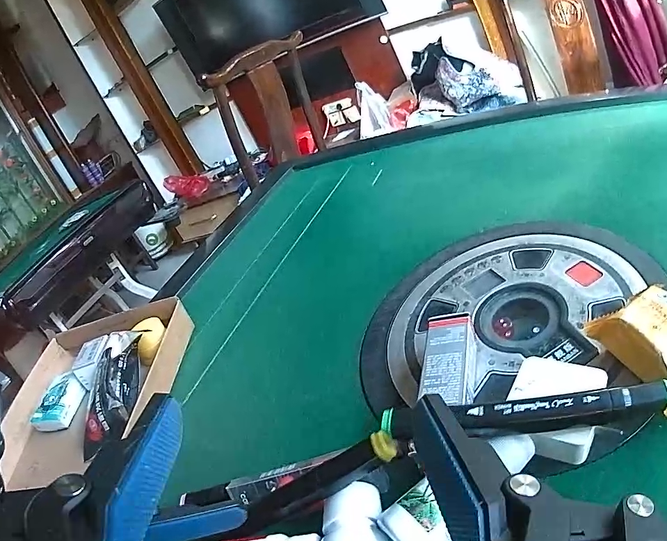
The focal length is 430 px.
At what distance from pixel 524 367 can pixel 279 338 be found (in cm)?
21.7

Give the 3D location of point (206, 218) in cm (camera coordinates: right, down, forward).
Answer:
(-81.9, -34.2, 268.1)

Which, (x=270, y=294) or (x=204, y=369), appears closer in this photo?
(x=204, y=369)

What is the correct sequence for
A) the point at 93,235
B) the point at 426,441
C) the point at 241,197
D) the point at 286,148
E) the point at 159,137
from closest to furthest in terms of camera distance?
the point at 426,441, the point at 286,148, the point at 93,235, the point at 241,197, the point at 159,137

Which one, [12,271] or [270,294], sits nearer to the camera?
[270,294]

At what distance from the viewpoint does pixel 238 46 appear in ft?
7.14

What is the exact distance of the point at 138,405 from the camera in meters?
0.30

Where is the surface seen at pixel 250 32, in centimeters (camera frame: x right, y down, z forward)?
(-43.8, -133.5, 210.4)

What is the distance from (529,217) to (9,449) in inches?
22.55

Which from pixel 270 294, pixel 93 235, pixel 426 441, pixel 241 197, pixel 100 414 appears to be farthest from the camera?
pixel 241 197

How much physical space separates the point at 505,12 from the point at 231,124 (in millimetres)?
863

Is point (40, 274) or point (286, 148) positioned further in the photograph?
point (40, 274)

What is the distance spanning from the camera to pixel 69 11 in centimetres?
226.5

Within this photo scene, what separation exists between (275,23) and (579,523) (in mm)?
2423

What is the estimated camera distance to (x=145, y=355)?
38.2 cm

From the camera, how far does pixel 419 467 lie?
8.31 inches

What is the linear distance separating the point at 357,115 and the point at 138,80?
5.096ft

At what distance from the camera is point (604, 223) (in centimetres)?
30.8

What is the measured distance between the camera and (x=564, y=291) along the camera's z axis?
27.1 centimetres

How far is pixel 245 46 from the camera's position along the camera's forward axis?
2167 mm

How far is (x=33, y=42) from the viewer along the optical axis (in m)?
2.56

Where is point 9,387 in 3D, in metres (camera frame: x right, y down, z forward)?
(-1.297, 0.464, 1.319)

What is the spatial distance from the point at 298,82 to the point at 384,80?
3.625 ft
